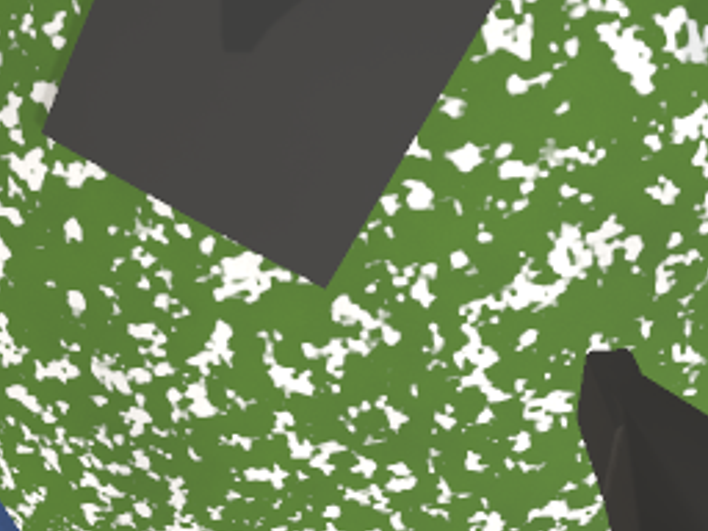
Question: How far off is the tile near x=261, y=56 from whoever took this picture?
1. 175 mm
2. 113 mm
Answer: 1

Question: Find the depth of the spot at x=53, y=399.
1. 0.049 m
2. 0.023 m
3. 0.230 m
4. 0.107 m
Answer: 3

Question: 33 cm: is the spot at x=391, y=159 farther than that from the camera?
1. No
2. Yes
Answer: 1

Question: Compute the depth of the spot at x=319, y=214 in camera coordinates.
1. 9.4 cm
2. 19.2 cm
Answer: 2

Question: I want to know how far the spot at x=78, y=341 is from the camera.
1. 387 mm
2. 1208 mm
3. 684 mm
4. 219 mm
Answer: 4

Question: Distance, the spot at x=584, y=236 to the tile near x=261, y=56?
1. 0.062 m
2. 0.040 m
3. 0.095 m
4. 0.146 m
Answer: 3

